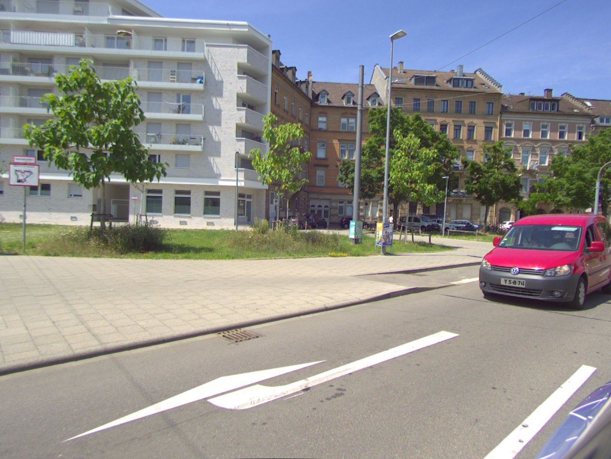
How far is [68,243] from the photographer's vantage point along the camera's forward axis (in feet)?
36.1

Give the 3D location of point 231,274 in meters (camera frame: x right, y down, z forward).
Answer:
(-1.74, 1.01, 8.78)

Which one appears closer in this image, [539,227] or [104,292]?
[104,292]

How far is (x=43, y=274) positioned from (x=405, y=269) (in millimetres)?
9602

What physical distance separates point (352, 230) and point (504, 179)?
907 inches

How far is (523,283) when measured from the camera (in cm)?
761

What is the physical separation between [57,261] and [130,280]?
10.0 ft

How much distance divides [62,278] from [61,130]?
5777 mm

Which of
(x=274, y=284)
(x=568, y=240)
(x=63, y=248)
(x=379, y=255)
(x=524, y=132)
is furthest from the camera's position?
(x=524, y=132)

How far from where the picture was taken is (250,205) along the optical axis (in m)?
39.2

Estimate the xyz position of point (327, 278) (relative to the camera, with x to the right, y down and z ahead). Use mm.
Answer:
(500, 1125, 9182)

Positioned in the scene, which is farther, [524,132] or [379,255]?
[524,132]

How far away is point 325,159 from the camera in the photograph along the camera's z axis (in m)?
51.5

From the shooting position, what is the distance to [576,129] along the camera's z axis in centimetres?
5561

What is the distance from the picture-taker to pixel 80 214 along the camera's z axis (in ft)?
113

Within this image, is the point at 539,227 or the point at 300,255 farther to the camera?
the point at 300,255

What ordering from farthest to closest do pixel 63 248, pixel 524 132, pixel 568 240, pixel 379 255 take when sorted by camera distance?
pixel 524 132, pixel 379 255, pixel 63 248, pixel 568 240

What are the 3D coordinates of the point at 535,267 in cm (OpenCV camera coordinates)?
(434, 70, 755)

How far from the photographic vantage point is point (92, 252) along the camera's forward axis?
34.2 ft

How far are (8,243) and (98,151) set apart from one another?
4.18m

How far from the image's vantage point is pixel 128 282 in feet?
23.5

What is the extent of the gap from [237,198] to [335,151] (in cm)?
1972

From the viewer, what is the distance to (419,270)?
12.5 metres
